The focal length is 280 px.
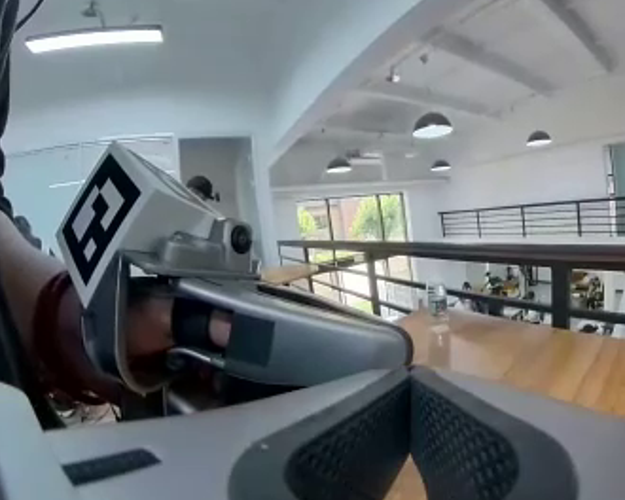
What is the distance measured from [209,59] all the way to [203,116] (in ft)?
2.08

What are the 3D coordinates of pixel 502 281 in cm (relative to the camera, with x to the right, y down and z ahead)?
(365.5, 68.1, 473.2)

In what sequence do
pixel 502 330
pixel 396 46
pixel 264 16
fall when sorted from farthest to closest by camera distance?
pixel 264 16 → pixel 396 46 → pixel 502 330

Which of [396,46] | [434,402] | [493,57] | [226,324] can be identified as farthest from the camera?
[493,57]

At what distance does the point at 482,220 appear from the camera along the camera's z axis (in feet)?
17.70

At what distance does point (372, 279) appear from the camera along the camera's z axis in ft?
5.92

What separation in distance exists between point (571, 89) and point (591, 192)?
196.4 centimetres

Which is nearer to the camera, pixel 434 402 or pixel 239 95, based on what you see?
pixel 434 402

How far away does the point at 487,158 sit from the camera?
4959mm

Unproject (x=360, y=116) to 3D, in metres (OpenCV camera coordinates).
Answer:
(0.768, -2.420, 4.850)

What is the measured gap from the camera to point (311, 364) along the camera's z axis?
0.398 feet

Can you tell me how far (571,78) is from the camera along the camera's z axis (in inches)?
116.77

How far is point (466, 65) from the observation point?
3.03 metres

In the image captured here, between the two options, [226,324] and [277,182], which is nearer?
[226,324]

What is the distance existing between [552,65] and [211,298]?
17.236 feet

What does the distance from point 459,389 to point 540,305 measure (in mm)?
1020

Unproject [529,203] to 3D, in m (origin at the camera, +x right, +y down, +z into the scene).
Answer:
(4.141, -0.899, 4.407)

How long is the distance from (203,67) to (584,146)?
5.86 m

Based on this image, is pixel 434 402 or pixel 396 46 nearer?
pixel 434 402

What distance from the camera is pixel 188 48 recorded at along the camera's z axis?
9.061 ft

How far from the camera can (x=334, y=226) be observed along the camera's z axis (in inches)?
236.95

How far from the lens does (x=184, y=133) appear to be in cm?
297.4

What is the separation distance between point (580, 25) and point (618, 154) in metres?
2.44
